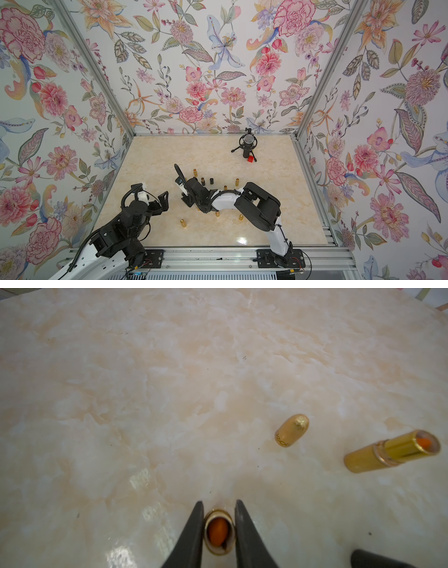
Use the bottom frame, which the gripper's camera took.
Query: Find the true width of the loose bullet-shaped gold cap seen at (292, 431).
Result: Probably around 18mm.
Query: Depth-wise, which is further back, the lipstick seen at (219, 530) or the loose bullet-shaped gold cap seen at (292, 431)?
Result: Looks like the loose bullet-shaped gold cap.
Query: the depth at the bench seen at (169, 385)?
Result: Estimated at 183mm.
